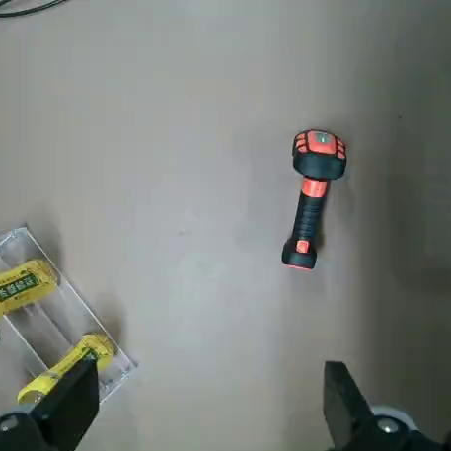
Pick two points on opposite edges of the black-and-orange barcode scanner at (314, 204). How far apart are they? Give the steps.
Actual size ≈ 18.5 cm
Endpoints: (308, 268), (321, 132)
Apparent size = √((321 − 308)² + (268 − 132)²) = 137 px
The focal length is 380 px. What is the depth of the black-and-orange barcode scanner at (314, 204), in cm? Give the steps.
Distance from the camera = focal length × actual size ÷ apparent size = 380 × 18.5 ÷ 137 = 51.3 cm
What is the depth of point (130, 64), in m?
0.579
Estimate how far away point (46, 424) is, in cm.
11.8
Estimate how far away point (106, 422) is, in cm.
69.2
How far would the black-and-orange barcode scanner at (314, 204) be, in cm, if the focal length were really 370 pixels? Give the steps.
Distance from the camera = focal length × actual size ÷ apparent size = 370 × 18.5 ÷ 137 = 50.0 cm
